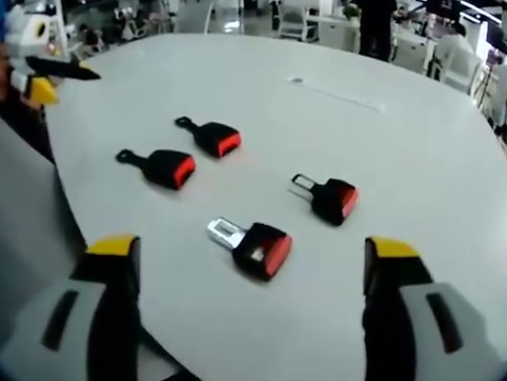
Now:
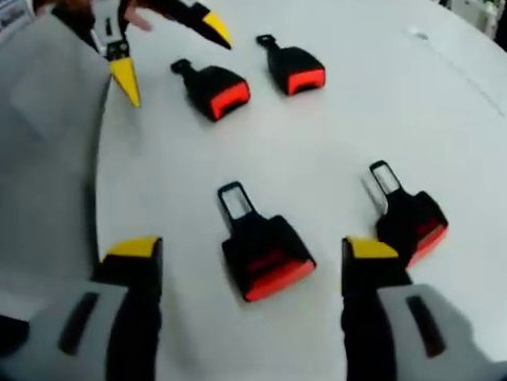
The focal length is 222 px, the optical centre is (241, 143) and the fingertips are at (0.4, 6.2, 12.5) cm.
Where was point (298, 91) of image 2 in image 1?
[225, 152]
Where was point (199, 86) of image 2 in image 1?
[155, 168]
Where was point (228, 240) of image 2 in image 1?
[235, 248]
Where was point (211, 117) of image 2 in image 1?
[175, 187]
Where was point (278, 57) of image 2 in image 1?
[201, 133]
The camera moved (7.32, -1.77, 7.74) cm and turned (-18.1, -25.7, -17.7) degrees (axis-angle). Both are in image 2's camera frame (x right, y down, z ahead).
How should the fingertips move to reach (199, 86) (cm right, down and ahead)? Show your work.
In image 1: (155, 168)
Lens distortion: small
Without the rotation = (155, 168) rotated by (18.1, 25.7, 17.7) degrees = (265, 86)
Disparity in x = 265 - 199 = 66 px
Pixels from centre = 265 - 241 = 24 px
Depth = (focal length * move right - pixels from centre * move ahead) / disparity = (222 * 7.32 - 24 * 7.74) / 66 = (1625.04 - 185.76) / 66 = 1439.28 / 66 = 21.8 cm
Right of the camera ≈ -4.3 cm
Down from the camera ≈ -5.7 cm
Offset = (right, down, depth) - fingertips = (-4.3, -5.7, 21.8) - (0.4, 6.2, 12.5) = (-4.7, -11.9, 9.3) cm
Would closing now pinch that exact spot? no
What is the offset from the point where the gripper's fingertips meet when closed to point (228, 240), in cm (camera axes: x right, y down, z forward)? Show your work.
In image 1: (235, 248)
Lens distortion: small
Without the rotation = (235, 248) rotated by (18.1, 25.7, 17.7) degrees = (314, 184)
Disparity in x = 314 - 228 = 86 px
Pixels from centre = 314 - 241 = 73 px
Depth = (focal length * move right - pixels from centre * move ahead) / disparity = (222 * 7.32 - 73 * 7.74) / 86 = (1625.04 - 565.02) / 86 = 1060.02 / 86 = 12.3 cm
Right of the camera ≈ -0.8 cm
Down from the camera ≈ 5.8 cm
Offset = (right, down, depth) - fingertips = (-0.8, 5.8, 12.3) - (0.4, 6.2, 12.5) = (-1.2, -0.4, -0.2) cm
Would closing now pinch that exact spot? yes
